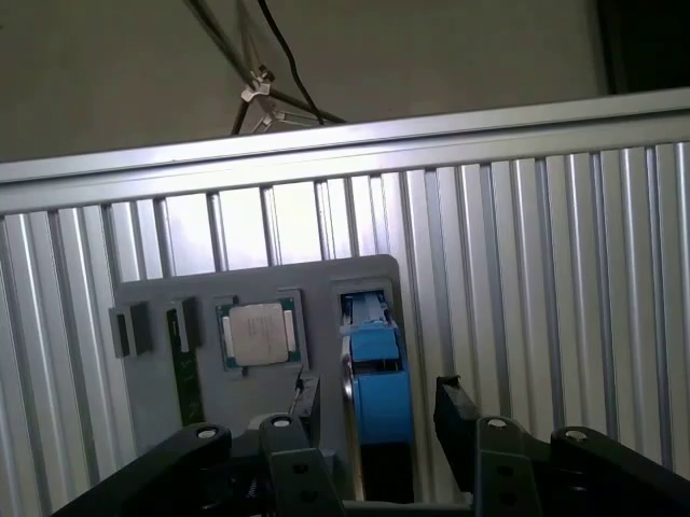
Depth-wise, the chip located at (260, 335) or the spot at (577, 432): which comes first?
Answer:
the spot at (577, 432)
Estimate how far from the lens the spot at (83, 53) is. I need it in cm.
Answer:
approx. 113.3 cm
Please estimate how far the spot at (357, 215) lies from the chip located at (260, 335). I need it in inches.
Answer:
approx. 4.4 in
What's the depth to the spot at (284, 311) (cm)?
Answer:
approx. 30.4 cm
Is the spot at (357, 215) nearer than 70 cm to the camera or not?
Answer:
yep
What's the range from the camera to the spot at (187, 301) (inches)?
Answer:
approx. 11.8 in
